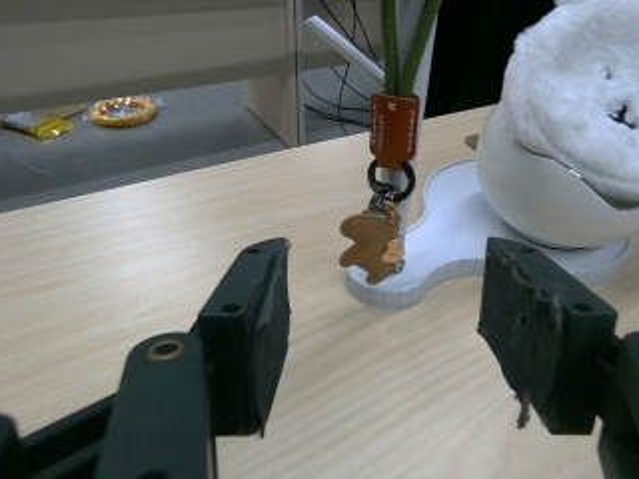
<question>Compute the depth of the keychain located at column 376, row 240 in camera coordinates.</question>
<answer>25.5 centimetres.</answer>
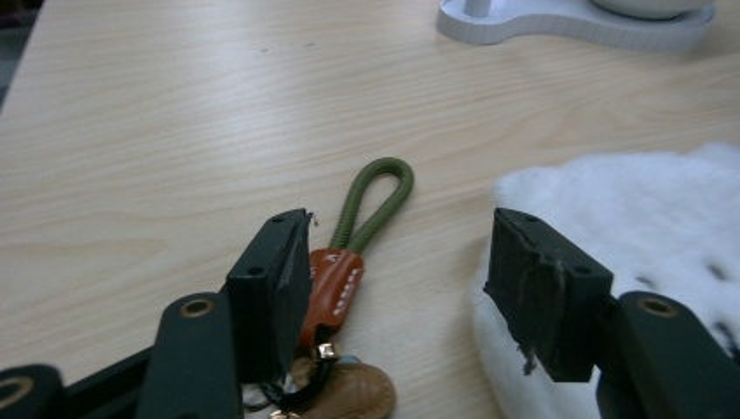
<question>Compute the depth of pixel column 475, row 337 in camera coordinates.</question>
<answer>12.9 centimetres.</answer>
